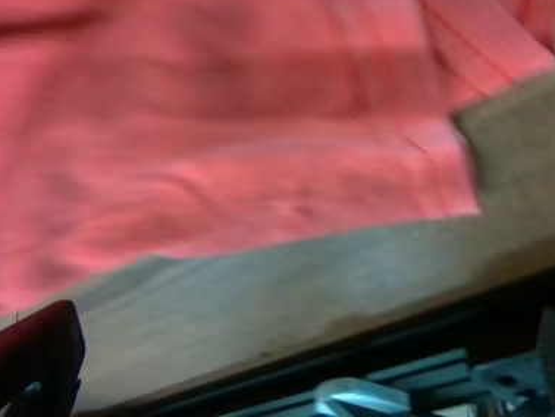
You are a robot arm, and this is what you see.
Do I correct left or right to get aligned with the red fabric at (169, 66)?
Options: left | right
left

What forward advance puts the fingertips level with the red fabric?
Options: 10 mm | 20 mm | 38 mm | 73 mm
38 mm

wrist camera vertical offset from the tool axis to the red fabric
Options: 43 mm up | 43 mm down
43 mm up

